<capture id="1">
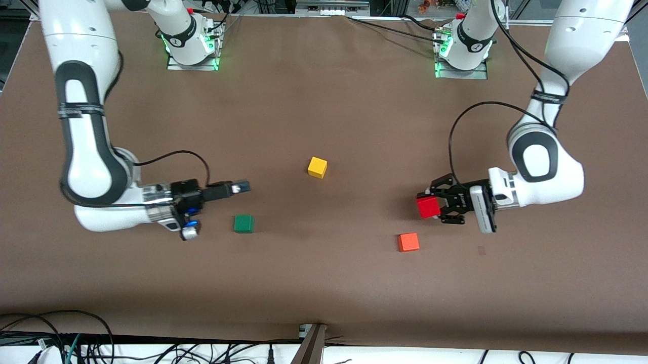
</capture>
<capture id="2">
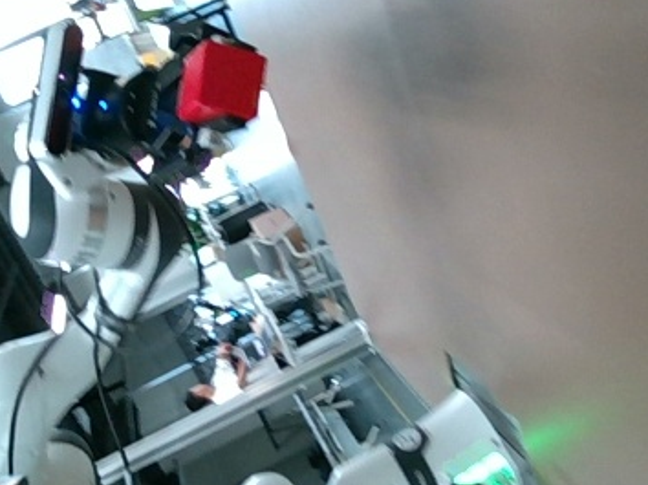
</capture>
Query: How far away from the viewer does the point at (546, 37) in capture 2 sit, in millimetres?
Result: 471
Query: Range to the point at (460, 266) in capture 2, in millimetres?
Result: 839
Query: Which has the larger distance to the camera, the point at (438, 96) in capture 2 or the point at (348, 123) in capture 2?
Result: point at (348, 123) in capture 2
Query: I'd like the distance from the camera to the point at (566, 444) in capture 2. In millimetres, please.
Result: 783
